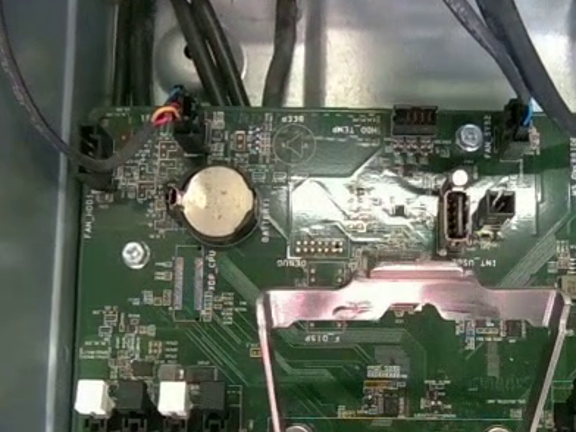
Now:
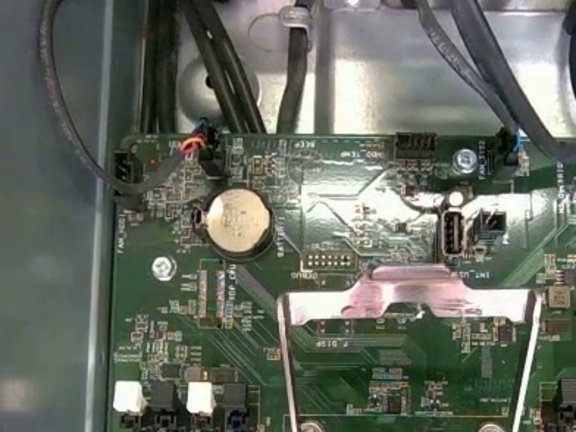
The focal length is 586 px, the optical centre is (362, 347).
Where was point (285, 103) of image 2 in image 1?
[272, 75]
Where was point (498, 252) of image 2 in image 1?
[506, 237]
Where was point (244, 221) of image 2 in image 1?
[225, 202]
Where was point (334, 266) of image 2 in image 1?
[324, 253]
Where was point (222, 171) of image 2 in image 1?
[200, 147]
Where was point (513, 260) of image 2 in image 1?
[522, 247]
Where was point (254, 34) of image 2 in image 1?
[239, 2]
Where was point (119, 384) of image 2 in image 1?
[82, 383]
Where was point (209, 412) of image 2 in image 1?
[184, 414]
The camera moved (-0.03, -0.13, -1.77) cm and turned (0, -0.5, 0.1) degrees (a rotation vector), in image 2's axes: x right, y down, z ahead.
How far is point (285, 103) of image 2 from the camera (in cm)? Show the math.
Same point in image 1: (272, 75)
Lens distortion: small
Corrected for the turn = (272, 75) rotated by (0, 0.5, -0.1) degrees = (277, 76)
Disparity in y = 76 - 103 = -27 px
Pixels from centre = 76 - 347 = -271 px
Depth = (focal length * move down - pixels from centre * move ahead) / disparity = (586 * (-0.13) - (-271) * (-1.77)) / (-27) = (-76.18 - 479.67) / (-27) = -555.85 / (-27) = 20.6 cm
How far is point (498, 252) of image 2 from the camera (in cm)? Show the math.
Same point in image 1: (506, 237)
Lens distortion: small
Corrected for the turn = (506, 237) rotated by (0, 0.5, -0.1) degrees = (511, 237)
Disparity in y = 237 - 252 = -15 px
Pixels from centre = 237 - 347 = -110 px
Depth = (focal length * move down - pixels from centre * move ahead) / disparity = (586 * (-0.13) - (-110) * (-1.77)) / (-15) = (-76.18 - 194.7) / (-15) = -270.88 / (-15) = 18.1 cm
